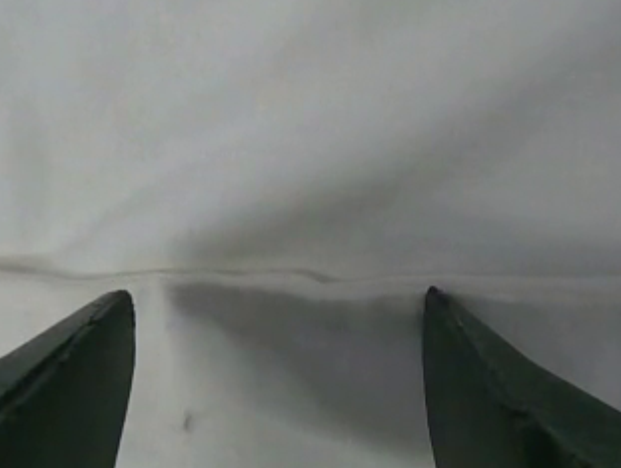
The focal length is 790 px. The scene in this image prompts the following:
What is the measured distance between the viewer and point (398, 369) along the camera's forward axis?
155 millimetres

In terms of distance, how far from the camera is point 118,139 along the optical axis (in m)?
0.160

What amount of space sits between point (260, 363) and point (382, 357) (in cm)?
2.7

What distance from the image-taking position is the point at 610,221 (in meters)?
0.136

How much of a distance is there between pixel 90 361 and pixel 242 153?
1.99 inches

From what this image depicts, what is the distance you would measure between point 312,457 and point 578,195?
0.079 m

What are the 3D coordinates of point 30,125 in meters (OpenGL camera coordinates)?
(-0.060, 0.023, -0.167)

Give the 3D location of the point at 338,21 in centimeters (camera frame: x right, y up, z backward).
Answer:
(0.5, 3.7, -13.6)

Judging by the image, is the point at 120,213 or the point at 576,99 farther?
the point at 120,213

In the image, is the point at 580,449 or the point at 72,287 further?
the point at 72,287

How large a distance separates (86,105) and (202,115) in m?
0.027

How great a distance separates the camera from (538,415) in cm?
8.9

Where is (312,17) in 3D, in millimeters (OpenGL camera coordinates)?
(0, 38, -138)

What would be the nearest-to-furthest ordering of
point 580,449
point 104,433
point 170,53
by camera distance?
point 580,449
point 104,433
point 170,53

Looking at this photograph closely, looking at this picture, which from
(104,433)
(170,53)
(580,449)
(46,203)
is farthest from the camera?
(46,203)

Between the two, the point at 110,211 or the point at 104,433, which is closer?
the point at 104,433

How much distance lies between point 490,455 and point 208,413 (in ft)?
0.306

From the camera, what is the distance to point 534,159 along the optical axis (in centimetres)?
13.5

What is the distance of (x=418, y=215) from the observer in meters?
0.145

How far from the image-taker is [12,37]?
0.529 feet

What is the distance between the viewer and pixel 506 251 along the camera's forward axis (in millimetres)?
143

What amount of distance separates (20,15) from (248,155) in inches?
2.23

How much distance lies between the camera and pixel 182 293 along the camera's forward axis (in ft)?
0.544
